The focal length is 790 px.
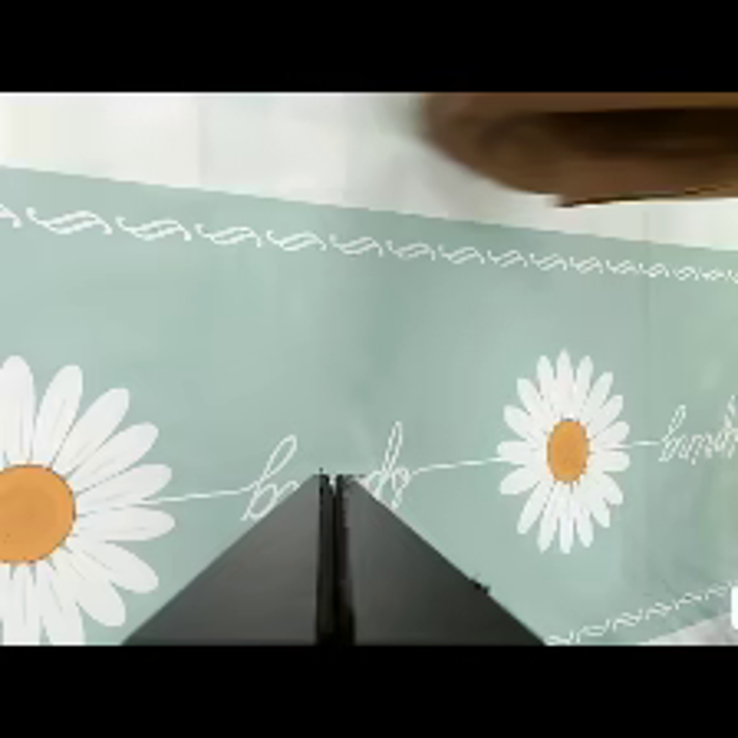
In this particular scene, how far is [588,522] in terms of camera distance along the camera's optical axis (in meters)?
0.482

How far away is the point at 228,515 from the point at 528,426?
19.2 cm

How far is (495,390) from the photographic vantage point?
0.439 m

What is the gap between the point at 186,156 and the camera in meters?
0.336

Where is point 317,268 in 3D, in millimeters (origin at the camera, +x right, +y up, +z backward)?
(-12, 53, -374)

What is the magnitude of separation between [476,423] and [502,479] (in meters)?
0.037

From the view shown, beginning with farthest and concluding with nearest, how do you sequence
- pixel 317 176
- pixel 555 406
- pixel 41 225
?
pixel 555 406 → pixel 317 176 → pixel 41 225

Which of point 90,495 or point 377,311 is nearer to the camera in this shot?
point 90,495

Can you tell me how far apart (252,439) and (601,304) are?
25.3 centimetres

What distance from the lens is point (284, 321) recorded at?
1.192ft

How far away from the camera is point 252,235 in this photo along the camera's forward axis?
0.354 m

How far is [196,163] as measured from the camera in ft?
1.112

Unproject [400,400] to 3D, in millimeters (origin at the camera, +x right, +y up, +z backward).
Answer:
(28, -9, -401)

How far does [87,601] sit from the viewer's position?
31.2cm

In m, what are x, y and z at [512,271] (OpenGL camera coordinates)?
(0.095, 0.062, -0.446)

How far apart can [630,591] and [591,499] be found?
2.87 inches

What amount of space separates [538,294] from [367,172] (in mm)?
133

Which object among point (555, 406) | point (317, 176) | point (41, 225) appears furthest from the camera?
point (555, 406)

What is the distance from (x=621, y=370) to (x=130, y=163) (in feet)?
1.072

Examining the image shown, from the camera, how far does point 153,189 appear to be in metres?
0.328

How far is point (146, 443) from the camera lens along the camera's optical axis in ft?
1.070

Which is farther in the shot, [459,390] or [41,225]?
[459,390]
